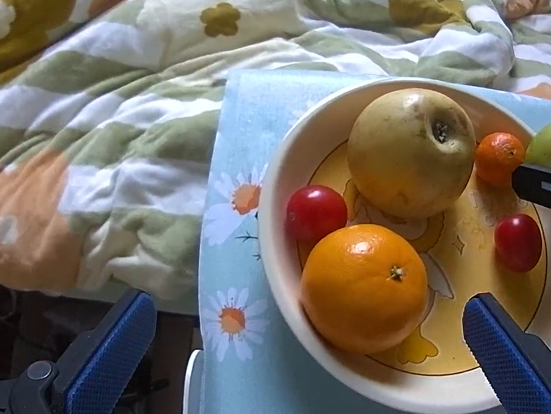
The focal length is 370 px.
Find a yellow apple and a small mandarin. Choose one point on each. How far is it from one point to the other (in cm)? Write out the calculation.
Yellow apple: pixel (411, 151), depth ≈ 16.8 cm
Small mandarin: pixel (499, 157), depth ≈ 20.7 cm
Difference in the image plane ≈ 6.9 cm
Depth difference = 20.7 - 16.8 = 3.9 cm
Straight-line distance = √(difference in the image plane² + depth difference²) = √(6.9² + 3.9²) = 7.9 cm
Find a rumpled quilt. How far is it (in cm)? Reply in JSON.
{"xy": [135, 62], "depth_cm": 51.7}
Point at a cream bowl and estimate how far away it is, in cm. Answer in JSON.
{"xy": [281, 205], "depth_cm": 18.6}
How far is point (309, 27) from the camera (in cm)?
57.7
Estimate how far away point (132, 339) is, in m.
0.09
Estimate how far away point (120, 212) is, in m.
0.40
